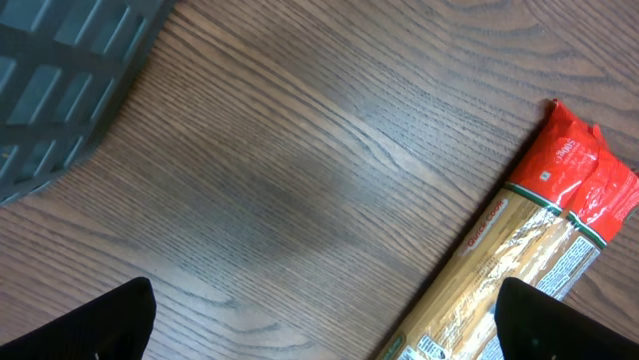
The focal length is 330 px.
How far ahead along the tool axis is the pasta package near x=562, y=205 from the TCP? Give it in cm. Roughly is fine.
Approx. 12 cm
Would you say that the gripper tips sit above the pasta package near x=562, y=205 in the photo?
No
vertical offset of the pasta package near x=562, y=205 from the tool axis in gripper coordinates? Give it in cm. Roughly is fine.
4 cm down
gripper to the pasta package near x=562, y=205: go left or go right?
Right
